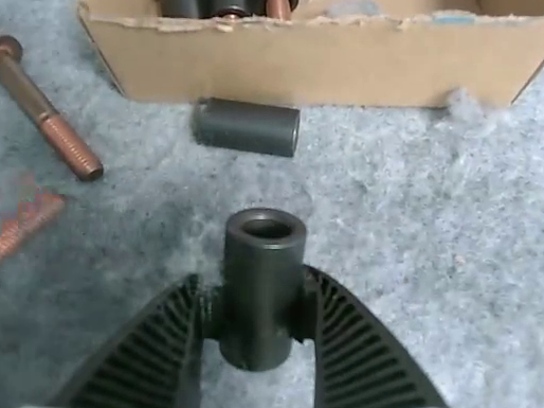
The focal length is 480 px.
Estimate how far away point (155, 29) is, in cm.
14.5
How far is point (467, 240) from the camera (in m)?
0.162
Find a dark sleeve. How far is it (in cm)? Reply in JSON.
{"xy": [264, 250], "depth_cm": 10.2}
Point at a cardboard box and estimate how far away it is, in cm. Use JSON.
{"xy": [336, 58], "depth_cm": 15.8}
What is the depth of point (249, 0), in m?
0.188
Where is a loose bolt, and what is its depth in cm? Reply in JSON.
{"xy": [34, 106], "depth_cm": 17.6}
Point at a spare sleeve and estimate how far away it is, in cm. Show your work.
Pixel: (248, 126)
Endpoints: (241, 151), (247, 102)
Apparent size = √((247 − 241)² + (151 − 102)²) = 49 px
Real size ≈ 1.7 cm
Distance from the camera = focal length × real size ÷ apparent size = 480 × 1.7 ÷ 49 = 16.7 cm
